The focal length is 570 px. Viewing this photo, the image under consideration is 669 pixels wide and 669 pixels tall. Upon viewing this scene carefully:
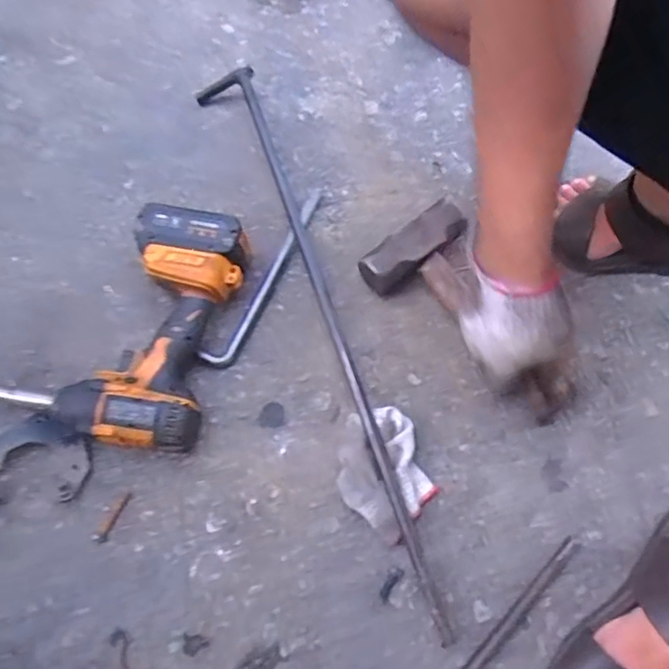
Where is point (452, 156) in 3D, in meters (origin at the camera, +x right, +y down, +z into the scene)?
(0.143, -0.215, 0.686)

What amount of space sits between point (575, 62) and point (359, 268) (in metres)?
0.317

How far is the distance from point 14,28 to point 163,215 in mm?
417

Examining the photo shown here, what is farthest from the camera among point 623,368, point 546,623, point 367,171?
point 367,171

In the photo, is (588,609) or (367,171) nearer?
(588,609)

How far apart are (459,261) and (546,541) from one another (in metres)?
0.307

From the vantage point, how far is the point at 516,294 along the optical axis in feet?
1.330

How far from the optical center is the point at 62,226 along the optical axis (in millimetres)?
654

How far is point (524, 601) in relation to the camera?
537 mm

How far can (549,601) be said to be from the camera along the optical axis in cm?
53.8

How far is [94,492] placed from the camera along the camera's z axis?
55.5cm

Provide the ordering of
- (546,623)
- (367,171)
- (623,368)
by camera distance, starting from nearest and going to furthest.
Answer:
(546,623)
(623,368)
(367,171)

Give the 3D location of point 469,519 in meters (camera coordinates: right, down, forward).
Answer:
(0.134, 0.184, 0.561)

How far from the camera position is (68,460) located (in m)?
0.562

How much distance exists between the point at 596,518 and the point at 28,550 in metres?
0.555

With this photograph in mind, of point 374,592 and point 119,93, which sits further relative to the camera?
point 119,93

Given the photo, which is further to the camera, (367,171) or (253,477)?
(367,171)

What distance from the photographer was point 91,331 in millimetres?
610

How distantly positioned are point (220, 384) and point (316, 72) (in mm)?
428

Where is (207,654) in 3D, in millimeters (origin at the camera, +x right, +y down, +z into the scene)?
(-116, 293, 518)

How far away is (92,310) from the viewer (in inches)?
24.34

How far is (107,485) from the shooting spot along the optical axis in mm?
557

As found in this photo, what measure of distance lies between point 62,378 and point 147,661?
0.288 metres
